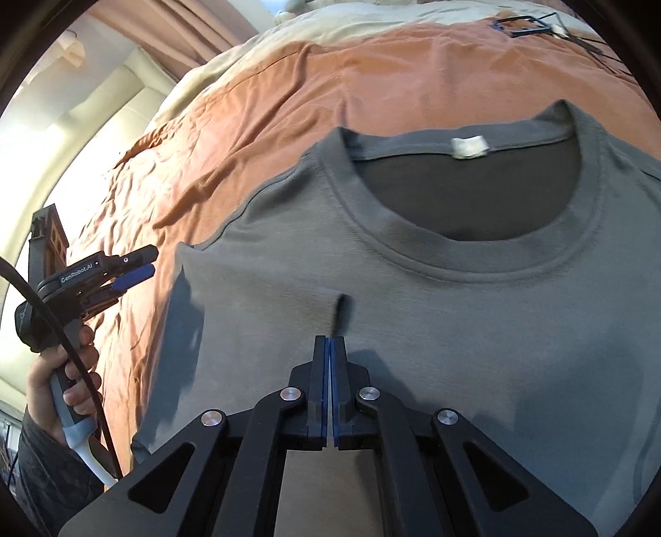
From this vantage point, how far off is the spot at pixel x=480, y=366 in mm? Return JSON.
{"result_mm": 96}
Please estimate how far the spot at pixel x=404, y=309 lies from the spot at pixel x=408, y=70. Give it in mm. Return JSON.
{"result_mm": 242}
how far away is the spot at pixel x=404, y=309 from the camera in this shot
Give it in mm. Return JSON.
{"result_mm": 122}
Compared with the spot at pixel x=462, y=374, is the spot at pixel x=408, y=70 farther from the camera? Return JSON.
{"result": true}
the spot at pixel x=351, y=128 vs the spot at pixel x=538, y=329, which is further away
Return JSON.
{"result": "spot at pixel x=351, y=128"}
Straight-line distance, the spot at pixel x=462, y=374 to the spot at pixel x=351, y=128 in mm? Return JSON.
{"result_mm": 200}
